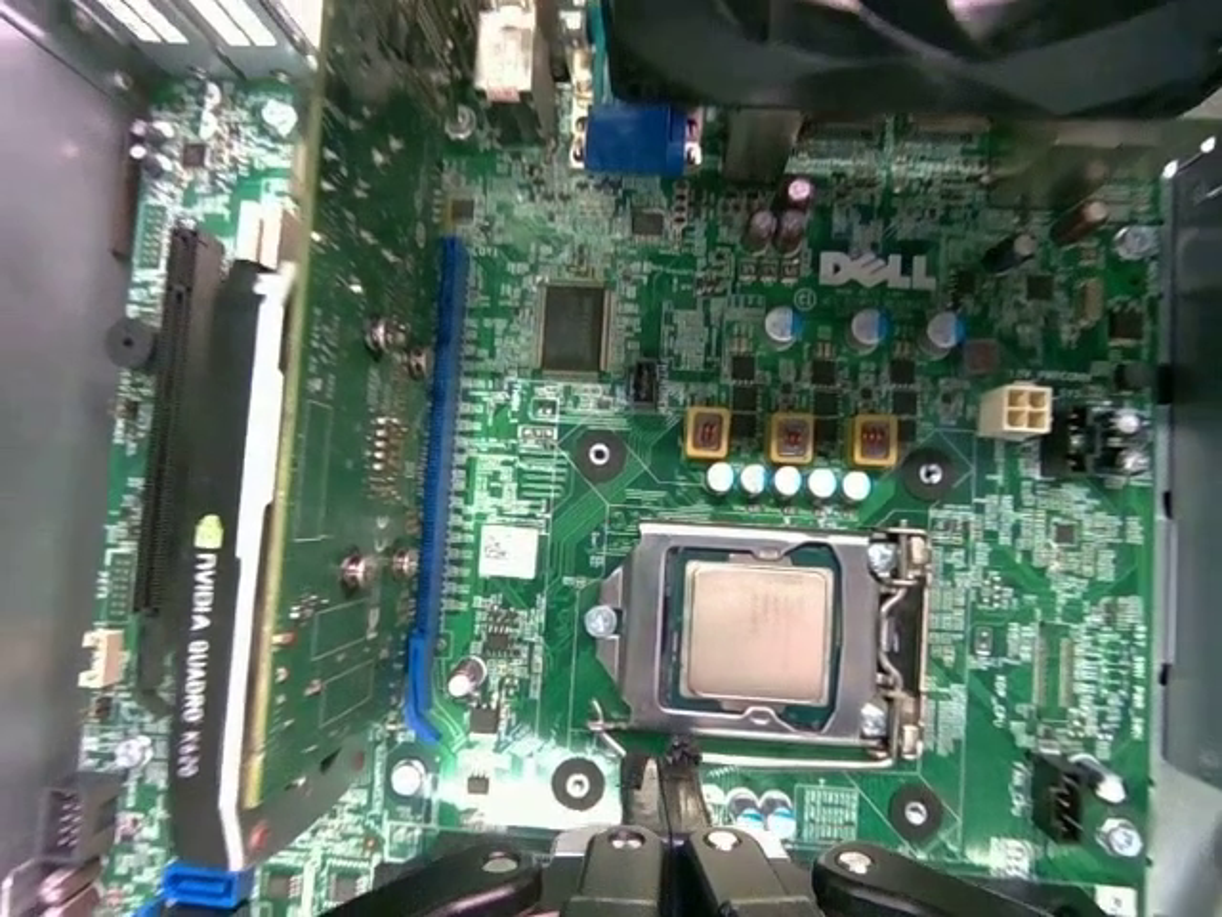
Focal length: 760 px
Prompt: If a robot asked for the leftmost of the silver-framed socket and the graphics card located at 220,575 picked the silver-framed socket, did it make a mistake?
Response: yes

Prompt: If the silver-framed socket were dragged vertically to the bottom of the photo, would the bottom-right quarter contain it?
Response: yes

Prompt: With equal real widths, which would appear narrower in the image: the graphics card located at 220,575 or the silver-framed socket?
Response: the silver-framed socket

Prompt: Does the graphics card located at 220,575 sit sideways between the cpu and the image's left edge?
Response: yes

